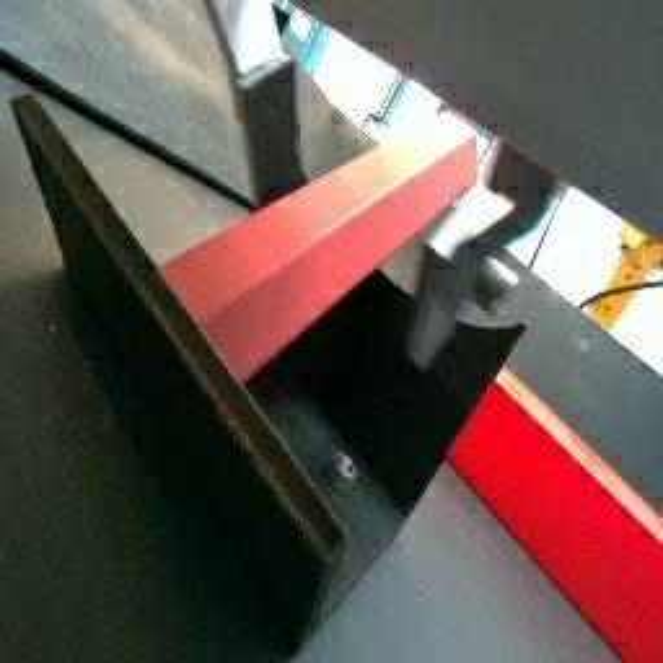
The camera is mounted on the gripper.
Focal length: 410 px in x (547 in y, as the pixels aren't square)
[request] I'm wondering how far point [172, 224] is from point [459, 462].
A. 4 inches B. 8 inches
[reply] B
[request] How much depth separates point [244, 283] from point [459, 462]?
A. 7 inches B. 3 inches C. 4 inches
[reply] C
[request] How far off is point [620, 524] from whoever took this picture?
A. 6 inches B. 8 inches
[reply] B
